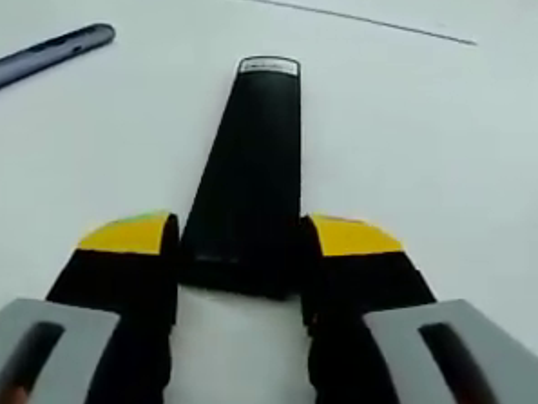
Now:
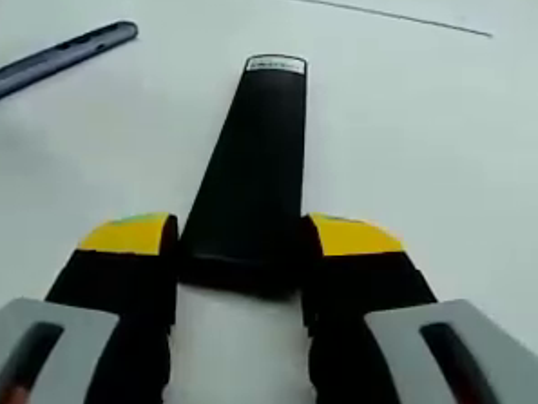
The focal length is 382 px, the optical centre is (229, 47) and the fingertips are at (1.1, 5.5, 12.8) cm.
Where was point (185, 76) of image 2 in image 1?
[170, 79]
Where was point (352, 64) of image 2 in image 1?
[340, 69]
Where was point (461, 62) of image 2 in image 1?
[449, 69]
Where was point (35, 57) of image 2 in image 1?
[10, 58]
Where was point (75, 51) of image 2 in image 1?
[50, 53]
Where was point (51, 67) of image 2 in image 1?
[26, 70]
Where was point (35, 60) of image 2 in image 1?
[10, 62]
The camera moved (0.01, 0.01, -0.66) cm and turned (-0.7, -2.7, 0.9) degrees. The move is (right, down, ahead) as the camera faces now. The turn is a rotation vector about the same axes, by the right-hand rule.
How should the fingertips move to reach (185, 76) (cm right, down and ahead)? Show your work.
Match in image 1: (170, 79)
Lens distortion: small
Without the rotation = (170, 79) rotated by (0.7, 2.7, -0.9) degrees = (189, 75)
Disparity in x = 189 - 185 = 4 px, too small to triangulate
Estimated depth ~ 24.1 cm
Right of the camera = (x - centre x) * depth / focal length = (185 - 229) * 24.1 / 382 = -2.8 cm
Down from the camera = (y - centre y) * depth / focal length = (76 - 47) * 24.1 / 382 = 1.8 cm
From the fingertips = (right, down, depth) - fingertips = (-2.8, 1.8, 24.1) - (1.1, 5.5, 12.8) = (-3.9, -3.7, 11.3) cm
Between the fingers? no
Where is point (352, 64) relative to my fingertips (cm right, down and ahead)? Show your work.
Match in image 1: (340, 69)
Lens distortion: small
Without the rotation = (340, 69) rotated by (0.7, 2.7, -0.9) degrees = (360, 63)
Disparity in x = 360 - 352 = 8 px, too small to triangulate
Estimated depth ~ 25.4 cm
Right of the camera ~ 8.5 cm
Down from the camera ~ 1.2 cm
From the fingertips = (right, down, depth) - fingertips = (8.5, 1.2, 25.4) - (1.1, 5.5, 12.8) = (7.4, -4.3, 12.6) cm
Between the fingers? no
